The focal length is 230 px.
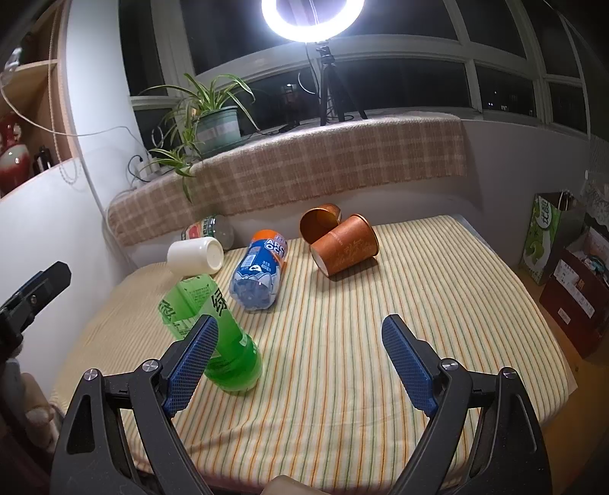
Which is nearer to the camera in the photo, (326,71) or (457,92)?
(326,71)

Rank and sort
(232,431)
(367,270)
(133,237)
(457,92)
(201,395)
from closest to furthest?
(232,431)
(201,395)
(367,270)
(133,237)
(457,92)

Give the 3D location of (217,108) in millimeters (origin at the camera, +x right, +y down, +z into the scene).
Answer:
(-210, -371, 491)

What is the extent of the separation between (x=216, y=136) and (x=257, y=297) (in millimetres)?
443

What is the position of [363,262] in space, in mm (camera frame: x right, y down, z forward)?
(99, 14, 355)

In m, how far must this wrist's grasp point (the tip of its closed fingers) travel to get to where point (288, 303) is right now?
0.19

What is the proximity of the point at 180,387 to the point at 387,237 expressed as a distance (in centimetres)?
39.2

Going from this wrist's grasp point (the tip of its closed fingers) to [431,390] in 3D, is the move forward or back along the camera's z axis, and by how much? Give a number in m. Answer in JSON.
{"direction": "back", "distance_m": 0.072}

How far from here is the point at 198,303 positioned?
0.21 m

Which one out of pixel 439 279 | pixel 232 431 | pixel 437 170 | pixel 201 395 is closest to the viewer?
pixel 232 431

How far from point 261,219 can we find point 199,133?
0.29 metres

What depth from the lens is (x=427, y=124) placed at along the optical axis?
0.36 m

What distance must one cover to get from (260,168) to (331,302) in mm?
293

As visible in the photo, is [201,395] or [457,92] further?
[457,92]

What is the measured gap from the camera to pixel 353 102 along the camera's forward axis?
43.7 cm

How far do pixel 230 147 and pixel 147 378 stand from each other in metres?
0.56

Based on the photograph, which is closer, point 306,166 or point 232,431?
point 232,431

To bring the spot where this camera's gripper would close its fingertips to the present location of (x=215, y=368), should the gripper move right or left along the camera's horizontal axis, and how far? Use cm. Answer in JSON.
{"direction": "left", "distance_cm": 8.0}

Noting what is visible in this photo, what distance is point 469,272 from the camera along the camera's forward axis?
0.27 meters

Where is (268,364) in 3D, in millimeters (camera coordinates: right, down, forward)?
(-35, 125, 239)

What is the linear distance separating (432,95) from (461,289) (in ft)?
3.99

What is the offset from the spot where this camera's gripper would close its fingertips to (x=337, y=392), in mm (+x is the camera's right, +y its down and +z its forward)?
(35, 97, 65)

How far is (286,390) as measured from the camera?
0.683 feet

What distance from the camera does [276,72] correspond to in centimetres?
89.4

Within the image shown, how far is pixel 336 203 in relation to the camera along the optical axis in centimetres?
46.8

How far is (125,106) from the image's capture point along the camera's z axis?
1.821ft

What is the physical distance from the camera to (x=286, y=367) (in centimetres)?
23.2
